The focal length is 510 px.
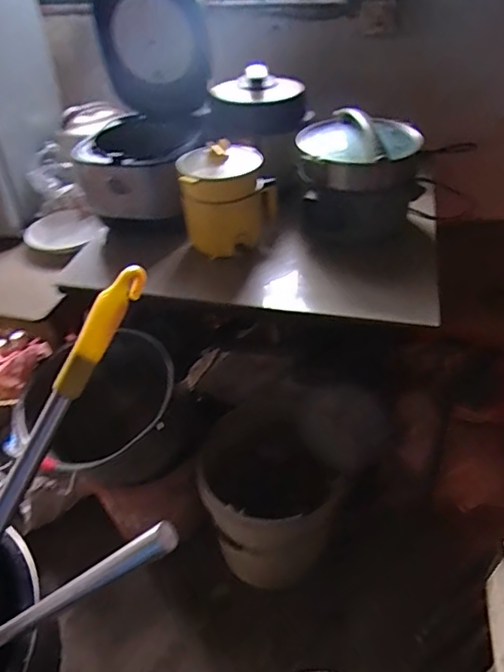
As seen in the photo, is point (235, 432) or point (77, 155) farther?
point (235, 432)

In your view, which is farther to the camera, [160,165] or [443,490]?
[443,490]

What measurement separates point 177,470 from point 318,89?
1167mm

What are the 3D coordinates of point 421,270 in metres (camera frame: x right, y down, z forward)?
(0.368, -0.141, 1.108)

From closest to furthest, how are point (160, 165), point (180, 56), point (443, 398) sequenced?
1. point (160, 165)
2. point (180, 56)
3. point (443, 398)

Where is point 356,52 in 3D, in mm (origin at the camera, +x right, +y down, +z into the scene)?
(294, -796, 1432)

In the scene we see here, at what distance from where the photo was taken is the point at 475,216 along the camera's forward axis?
1462 mm

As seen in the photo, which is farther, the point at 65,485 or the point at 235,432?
the point at 65,485

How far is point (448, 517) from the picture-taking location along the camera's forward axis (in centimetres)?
137.8

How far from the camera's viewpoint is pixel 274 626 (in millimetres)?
1190

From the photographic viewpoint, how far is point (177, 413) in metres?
1.375

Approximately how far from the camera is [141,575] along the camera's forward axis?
129.7 centimetres

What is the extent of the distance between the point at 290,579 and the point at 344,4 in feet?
4.795

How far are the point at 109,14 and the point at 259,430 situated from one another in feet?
3.485

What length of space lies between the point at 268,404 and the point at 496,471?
666 millimetres

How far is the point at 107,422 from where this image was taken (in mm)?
1294

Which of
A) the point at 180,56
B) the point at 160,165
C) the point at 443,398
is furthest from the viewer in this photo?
the point at 443,398

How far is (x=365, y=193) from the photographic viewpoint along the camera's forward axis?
3.498 feet

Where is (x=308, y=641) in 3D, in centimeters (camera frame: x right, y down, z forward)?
(12.5, 67.4, 112.5)

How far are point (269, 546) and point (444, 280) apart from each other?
2.820 ft

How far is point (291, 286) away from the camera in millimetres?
1623

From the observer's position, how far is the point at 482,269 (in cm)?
143.6

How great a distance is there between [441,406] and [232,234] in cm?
79.3
